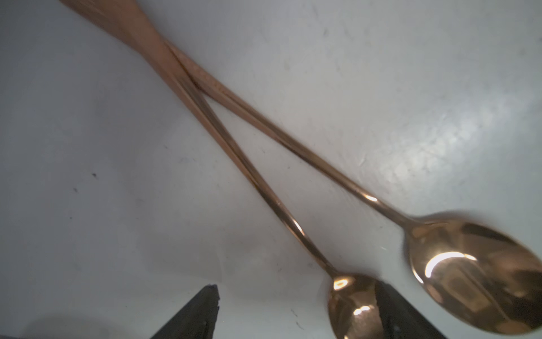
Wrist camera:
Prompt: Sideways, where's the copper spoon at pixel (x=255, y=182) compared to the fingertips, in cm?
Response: left 1.4 centimeters

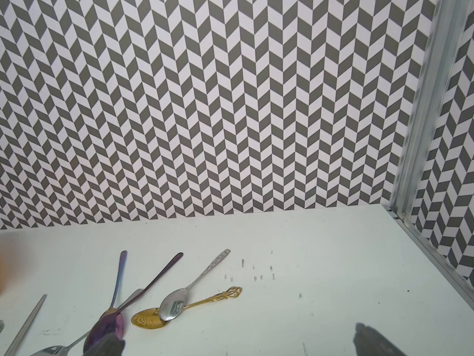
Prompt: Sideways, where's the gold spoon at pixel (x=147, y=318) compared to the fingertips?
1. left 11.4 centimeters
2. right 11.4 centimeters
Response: 1

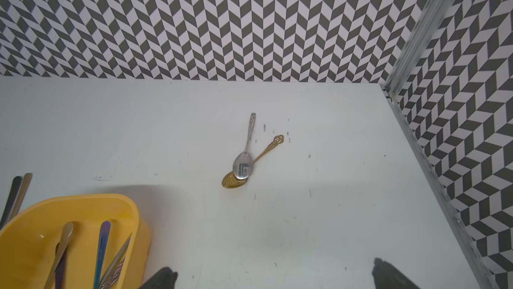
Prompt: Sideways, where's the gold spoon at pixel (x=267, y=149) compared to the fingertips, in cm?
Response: right 1.2 centimeters

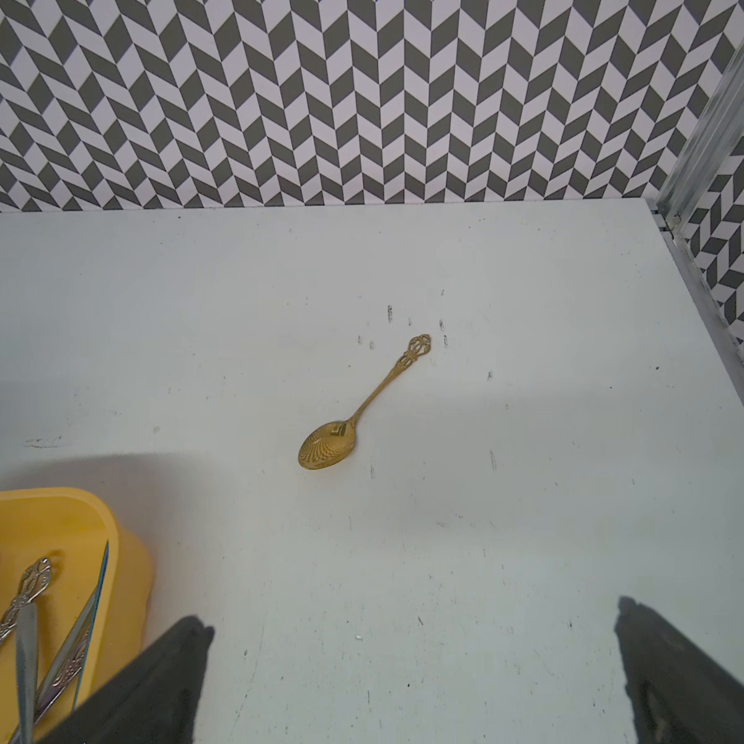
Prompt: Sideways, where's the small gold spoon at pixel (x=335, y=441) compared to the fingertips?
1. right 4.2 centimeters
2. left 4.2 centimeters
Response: 2

